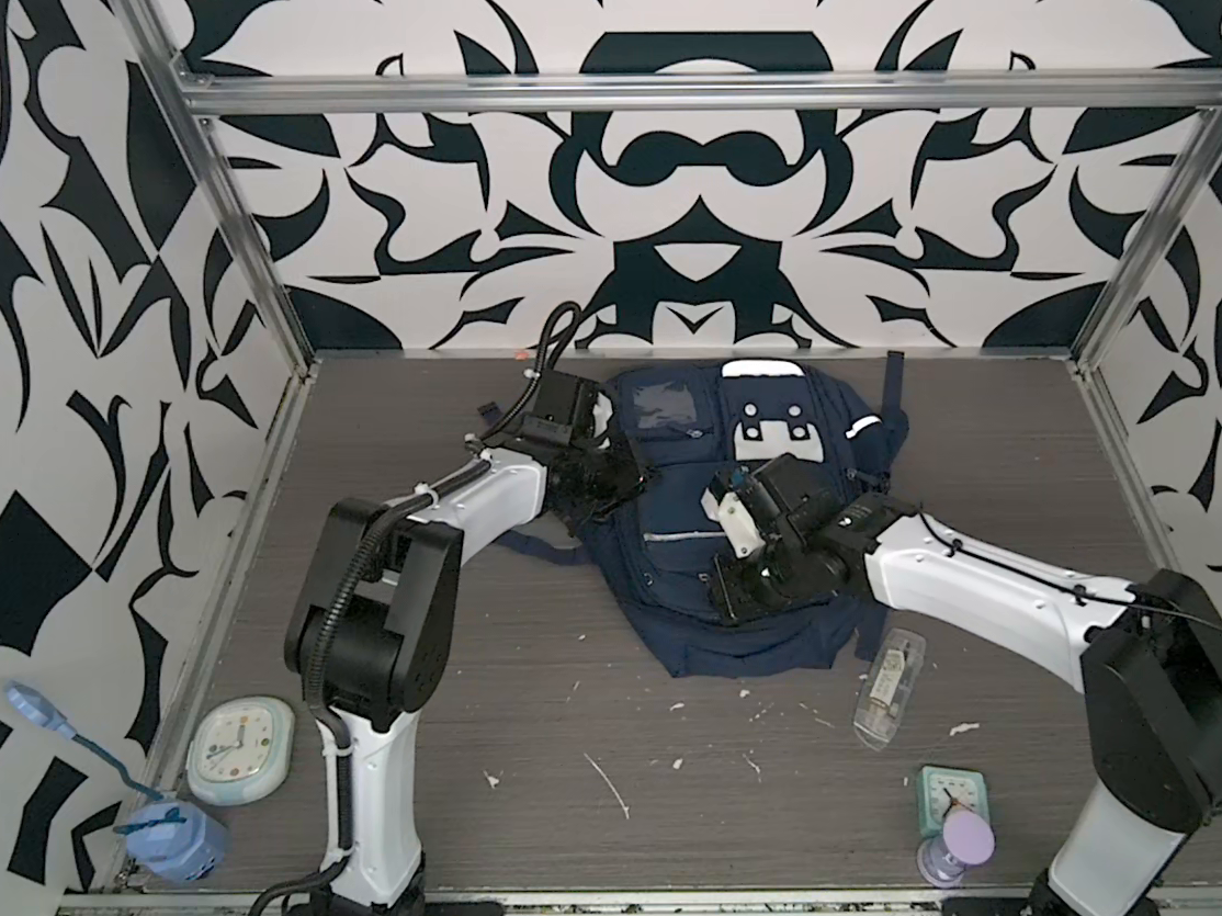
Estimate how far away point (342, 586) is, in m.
0.480
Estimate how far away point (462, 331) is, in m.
1.251
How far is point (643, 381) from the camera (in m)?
1.123
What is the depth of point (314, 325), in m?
1.252
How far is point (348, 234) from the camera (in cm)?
111.9
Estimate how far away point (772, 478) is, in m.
0.708
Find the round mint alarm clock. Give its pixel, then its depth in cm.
(246, 736), 85.3 cm
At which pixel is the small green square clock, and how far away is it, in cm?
(943, 790), 82.8 cm
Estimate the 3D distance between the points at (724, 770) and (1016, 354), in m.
0.798
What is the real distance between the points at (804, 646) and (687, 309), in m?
0.549
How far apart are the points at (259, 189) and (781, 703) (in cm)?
90.3
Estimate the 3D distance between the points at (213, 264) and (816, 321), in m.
0.828
